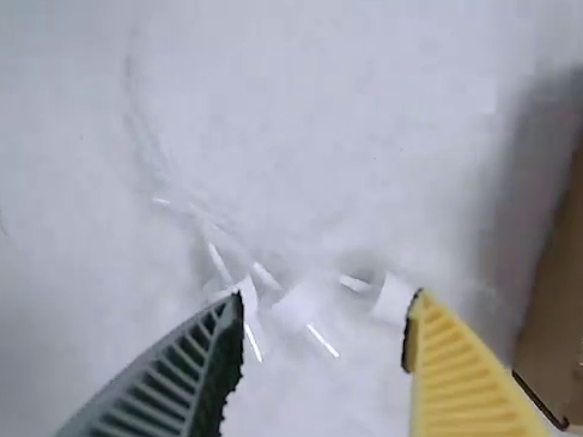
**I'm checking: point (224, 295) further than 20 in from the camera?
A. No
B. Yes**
A

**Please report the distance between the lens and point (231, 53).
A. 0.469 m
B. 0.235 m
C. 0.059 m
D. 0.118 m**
B

